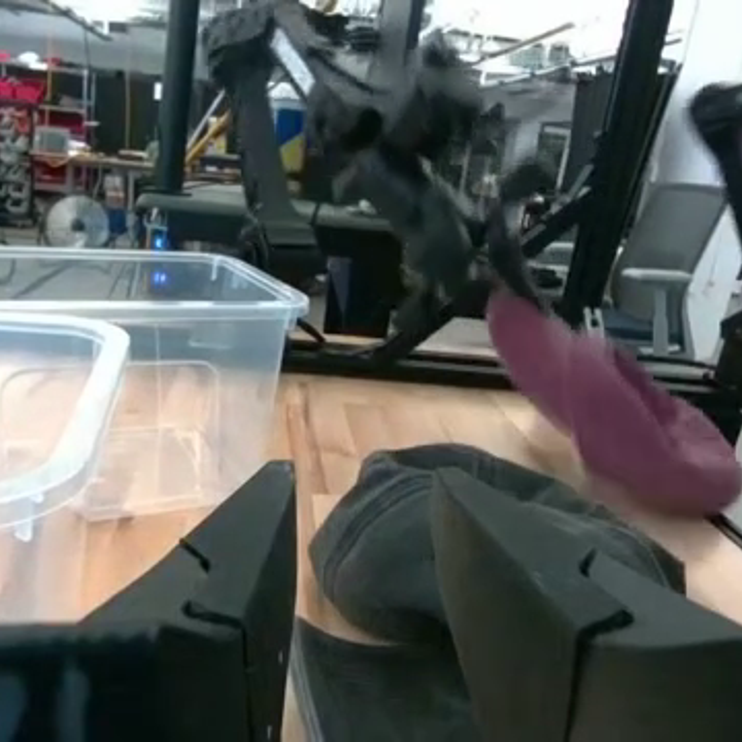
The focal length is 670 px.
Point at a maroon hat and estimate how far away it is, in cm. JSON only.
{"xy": [617, 402], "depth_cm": 54.8}
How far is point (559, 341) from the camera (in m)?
0.563
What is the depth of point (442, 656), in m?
0.352
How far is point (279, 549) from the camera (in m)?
0.078
